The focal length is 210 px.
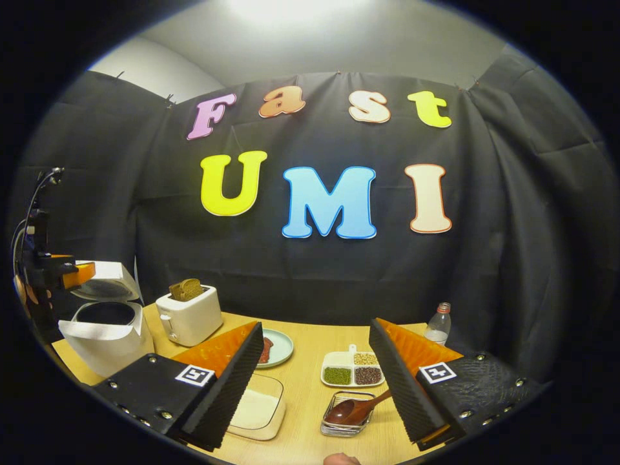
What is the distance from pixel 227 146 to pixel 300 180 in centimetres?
41.0

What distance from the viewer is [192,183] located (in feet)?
2.696

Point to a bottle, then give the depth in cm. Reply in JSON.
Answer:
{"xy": [438, 326], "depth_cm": 35.1}

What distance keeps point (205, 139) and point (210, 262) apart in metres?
0.670

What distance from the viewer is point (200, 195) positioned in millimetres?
817

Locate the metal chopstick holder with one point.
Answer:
(335, 428)

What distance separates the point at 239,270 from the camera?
2.580ft

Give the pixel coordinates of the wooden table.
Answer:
(303, 394)

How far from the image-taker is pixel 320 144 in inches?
28.96

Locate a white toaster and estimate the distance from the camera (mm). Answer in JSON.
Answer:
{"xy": [187, 313], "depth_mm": 450}

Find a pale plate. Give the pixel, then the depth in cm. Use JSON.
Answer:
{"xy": [279, 349], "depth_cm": 49.9}

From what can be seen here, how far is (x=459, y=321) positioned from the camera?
0.568 m

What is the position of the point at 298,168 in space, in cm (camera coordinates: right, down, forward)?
(-4.6, -27.7, 75.0)

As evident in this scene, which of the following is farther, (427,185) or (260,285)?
(260,285)

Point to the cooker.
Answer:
(100, 342)

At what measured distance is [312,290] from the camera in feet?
2.398

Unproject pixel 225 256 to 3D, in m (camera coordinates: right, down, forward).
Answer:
(-0.352, 0.109, 0.799)

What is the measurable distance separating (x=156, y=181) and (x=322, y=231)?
93.2cm

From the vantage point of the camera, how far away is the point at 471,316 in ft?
1.777

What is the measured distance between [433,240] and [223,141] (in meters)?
1.008

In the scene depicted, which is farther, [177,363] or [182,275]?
[182,275]

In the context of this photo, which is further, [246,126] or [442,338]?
[246,126]

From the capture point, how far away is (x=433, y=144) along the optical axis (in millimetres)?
647
